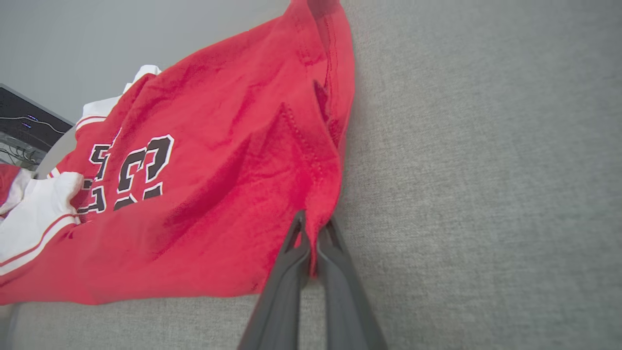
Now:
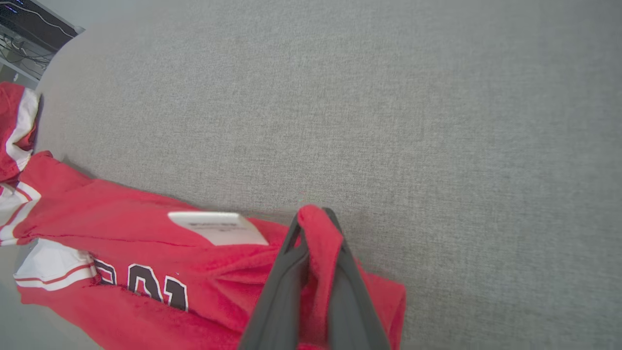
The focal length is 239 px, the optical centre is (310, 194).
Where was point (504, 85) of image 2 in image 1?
[446, 30]
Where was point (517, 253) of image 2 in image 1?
[520, 155]
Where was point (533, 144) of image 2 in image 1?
[491, 60]
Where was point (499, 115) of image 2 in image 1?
[450, 50]
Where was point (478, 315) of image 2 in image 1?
[505, 237]
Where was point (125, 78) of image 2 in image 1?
hidden
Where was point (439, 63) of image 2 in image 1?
[383, 35]
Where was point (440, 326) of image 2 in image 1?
[463, 266]
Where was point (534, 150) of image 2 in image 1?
[495, 64]
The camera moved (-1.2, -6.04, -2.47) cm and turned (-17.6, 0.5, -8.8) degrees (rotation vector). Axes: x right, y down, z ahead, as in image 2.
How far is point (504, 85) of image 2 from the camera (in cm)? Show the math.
Same point in image 1: (446, 30)
Lens distortion: too large to triangulate
Depth by eye ≈ 12.9 cm
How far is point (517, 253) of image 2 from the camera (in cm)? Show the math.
Same point in image 1: (520, 155)
Lens distortion: small
Without the rotation = (520, 155) rotated by (17.6, -0.5, 8.8) degrees = (543, 111)
Disparity in y = 111 - 253 = -142 px
Pixels from centre = 111 - 194 = -83 px
Depth = (focal length * move down - pixels from centre * move ahead) / disparity = (239 * (-6.04) - (-83) * (-2.47)) / (-142) = (-1443.56 - 205.01) / (-142) = -1648.57 / (-142) = 11.6 cm
